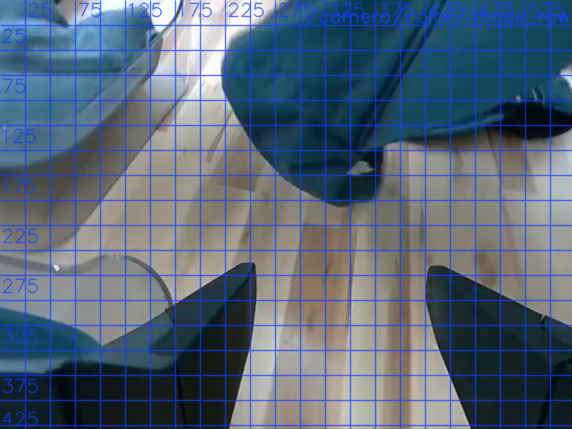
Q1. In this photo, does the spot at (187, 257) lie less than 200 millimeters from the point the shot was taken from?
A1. no

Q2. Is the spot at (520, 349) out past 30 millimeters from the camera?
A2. yes

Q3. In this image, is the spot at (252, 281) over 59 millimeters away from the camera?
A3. yes

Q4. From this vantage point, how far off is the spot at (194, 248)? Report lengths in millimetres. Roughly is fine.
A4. approximately 284 millimeters

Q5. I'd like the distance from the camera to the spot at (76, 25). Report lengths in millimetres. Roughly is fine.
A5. approximately 302 millimeters

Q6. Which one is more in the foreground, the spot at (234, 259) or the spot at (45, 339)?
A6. the spot at (45, 339)

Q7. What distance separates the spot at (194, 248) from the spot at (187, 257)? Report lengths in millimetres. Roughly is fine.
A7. approximately 9 millimeters

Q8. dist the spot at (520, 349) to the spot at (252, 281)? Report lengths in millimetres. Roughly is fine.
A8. approximately 60 millimeters

